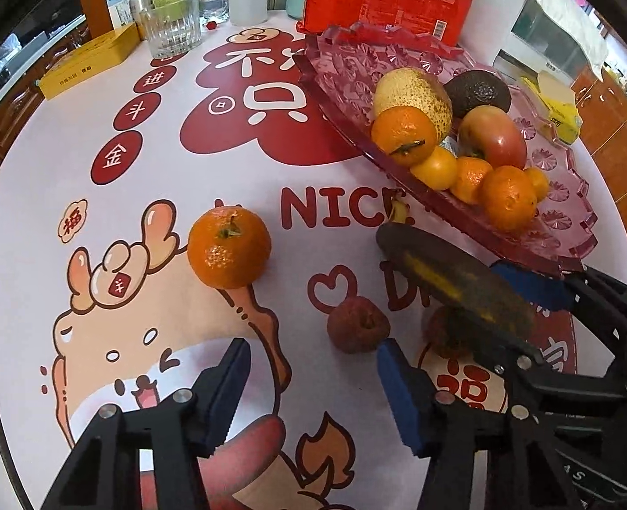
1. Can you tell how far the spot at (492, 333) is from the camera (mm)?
96 mm from the camera.
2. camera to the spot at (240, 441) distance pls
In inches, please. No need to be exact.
Roughly 5 in from the viewpoint.
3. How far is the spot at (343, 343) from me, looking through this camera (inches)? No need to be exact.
Its depth is about 5 in.
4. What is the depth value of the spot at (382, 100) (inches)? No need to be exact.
6 in, roughly.
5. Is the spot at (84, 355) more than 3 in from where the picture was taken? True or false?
true
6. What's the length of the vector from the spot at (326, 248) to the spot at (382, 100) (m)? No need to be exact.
Estimated: 0.11 m.
